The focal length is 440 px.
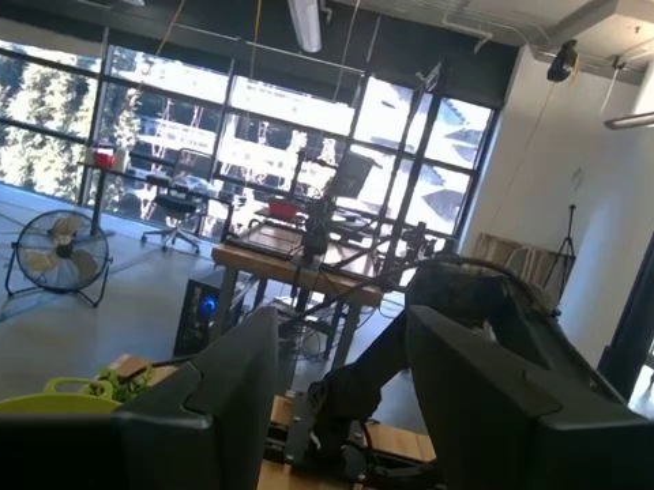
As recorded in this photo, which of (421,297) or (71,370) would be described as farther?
(71,370)

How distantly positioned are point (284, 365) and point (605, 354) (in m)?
2.25

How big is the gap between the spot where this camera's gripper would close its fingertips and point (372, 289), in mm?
1884

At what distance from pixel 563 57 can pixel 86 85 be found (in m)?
4.62

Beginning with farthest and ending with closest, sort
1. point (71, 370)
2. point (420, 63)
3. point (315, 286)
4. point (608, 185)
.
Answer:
point (420, 63)
point (608, 185)
point (71, 370)
point (315, 286)

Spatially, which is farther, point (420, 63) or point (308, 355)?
point (420, 63)

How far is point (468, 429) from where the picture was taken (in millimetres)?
77

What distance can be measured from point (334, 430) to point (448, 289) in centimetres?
34.8

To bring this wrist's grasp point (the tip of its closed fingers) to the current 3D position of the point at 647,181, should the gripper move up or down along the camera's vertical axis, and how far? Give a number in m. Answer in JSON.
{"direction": "up", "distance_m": 0.525}

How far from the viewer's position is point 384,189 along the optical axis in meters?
3.98

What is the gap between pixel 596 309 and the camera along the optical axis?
148.47 inches

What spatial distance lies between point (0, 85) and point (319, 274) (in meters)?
4.70

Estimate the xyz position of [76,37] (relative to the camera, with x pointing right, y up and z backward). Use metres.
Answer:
(-2.622, 2.177, -4.491)

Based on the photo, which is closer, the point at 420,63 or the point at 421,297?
the point at 421,297

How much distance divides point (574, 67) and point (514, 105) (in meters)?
0.55

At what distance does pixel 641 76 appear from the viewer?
3.91m

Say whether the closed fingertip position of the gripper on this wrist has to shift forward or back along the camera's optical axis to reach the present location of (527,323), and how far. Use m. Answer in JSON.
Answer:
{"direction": "forward", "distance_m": 0.253}

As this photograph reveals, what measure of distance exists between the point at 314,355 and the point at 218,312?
1044mm

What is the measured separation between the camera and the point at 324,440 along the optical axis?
2.161 ft

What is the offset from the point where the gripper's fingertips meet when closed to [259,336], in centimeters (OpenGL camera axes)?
(-1.9, 0.2, 2.6)

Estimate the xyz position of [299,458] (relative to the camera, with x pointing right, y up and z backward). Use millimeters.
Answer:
(-42, -317, -649)

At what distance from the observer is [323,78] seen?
451.7 cm

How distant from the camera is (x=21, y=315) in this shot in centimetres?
262.6

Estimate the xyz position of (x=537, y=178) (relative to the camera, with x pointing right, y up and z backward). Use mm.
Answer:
(1932, 607, -4124)

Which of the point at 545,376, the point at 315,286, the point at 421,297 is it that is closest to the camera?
the point at 545,376

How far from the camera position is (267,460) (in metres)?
0.65

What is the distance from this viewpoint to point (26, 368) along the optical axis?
2131 millimetres
